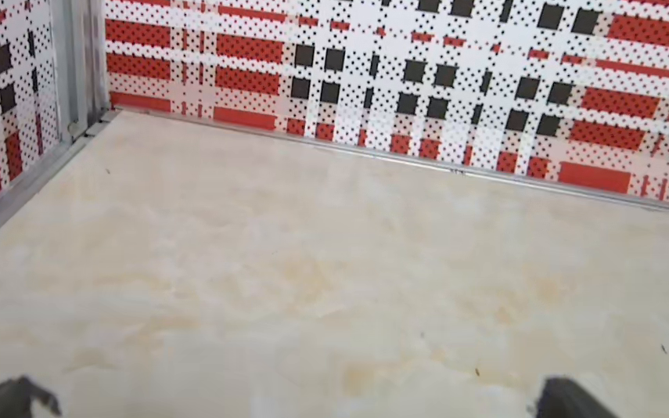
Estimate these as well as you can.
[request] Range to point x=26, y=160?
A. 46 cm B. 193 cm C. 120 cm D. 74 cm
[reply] A
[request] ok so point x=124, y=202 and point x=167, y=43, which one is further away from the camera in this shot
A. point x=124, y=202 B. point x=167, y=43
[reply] B
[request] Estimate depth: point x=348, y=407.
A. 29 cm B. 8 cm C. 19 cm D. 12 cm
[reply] A
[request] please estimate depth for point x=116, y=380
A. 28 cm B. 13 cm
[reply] A
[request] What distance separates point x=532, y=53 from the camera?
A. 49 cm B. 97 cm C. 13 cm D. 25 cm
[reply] A
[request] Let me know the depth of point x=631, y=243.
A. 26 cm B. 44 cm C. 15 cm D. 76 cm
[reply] B
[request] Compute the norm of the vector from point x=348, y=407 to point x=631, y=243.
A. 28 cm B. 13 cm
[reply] A
